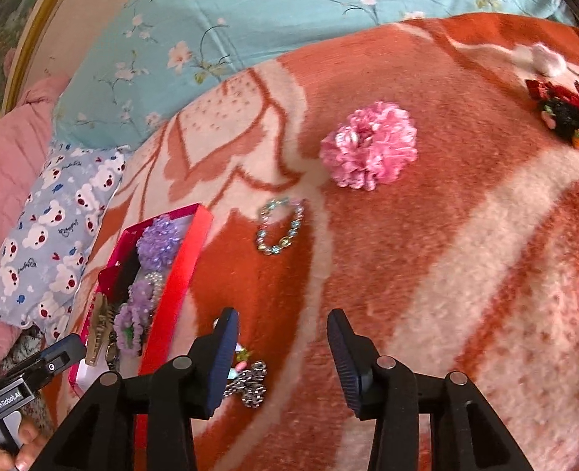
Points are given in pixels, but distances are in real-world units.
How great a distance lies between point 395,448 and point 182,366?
68 millimetres

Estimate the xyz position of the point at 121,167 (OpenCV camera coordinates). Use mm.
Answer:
(-462, -195, 584)

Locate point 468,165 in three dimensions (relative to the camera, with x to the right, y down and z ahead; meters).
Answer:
(0.144, -0.058, 0.163)

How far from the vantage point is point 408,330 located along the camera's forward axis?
130mm

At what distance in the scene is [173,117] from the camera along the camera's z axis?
471 mm

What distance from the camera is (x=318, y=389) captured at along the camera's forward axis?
0.137m

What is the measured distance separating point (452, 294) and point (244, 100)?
0.420 metres

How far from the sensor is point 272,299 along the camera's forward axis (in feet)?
0.726

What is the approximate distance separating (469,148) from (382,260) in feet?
0.420

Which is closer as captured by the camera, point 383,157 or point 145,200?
point 383,157

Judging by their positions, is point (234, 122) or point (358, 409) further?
point (234, 122)

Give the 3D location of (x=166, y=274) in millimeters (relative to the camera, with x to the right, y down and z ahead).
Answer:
(-151, 47, 284)

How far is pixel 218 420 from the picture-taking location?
6.45 inches

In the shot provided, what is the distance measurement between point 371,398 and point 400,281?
0.331 ft

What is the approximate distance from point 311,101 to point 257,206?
0.182m

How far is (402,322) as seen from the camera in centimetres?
13.5

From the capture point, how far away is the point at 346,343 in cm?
8.6

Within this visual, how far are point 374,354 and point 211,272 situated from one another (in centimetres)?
21.4

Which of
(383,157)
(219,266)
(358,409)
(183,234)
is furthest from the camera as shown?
(183,234)

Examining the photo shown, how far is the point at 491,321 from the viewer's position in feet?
0.336

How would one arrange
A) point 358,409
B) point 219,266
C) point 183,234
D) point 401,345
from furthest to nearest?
point 183,234 → point 219,266 → point 401,345 → point 358,409

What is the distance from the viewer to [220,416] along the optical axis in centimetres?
16.7

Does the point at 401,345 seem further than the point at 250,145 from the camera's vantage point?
No
